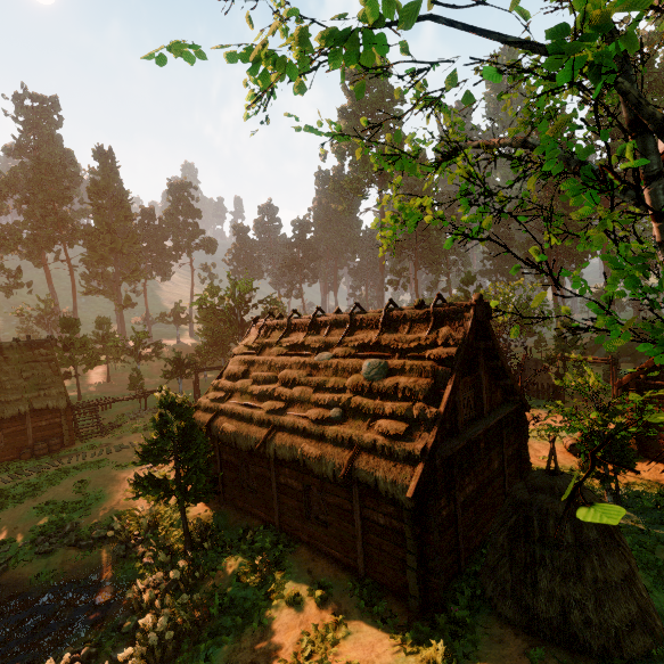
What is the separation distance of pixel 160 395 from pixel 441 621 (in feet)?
36.5

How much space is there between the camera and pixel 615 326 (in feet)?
12.7

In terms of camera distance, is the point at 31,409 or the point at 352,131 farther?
the point at 352,131

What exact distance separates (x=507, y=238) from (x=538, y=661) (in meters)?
69.9

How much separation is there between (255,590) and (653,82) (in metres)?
70.6

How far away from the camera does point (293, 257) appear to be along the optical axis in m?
69.8

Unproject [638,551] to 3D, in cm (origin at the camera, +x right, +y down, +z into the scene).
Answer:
(915, 656, 1093)

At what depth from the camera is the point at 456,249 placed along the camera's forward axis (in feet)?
234

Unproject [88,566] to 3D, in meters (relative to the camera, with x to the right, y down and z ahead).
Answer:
(-9.58, 9.21, 14.41)

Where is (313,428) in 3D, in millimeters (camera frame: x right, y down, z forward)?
(-596, 3157, 11934)

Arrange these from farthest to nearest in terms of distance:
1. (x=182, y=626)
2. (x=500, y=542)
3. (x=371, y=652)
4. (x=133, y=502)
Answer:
(x=133, y=502)
(x=182, y=626)
(x=500, y=542)
(x=371, y=652)

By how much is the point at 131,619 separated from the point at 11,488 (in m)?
14.1

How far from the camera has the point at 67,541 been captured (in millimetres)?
15238

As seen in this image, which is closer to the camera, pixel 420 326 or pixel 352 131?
pixel 420 326

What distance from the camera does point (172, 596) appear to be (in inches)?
473

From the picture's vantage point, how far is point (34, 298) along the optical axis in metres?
77.2

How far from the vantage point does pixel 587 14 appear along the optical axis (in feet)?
7.05

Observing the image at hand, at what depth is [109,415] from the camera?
3378 centimetres

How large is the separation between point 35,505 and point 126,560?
7.66 metres

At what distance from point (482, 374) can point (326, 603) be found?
8.54 metres

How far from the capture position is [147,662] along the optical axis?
9886mm

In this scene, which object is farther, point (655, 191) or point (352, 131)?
point (352, 131)

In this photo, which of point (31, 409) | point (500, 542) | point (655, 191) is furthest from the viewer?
point (31, 409)
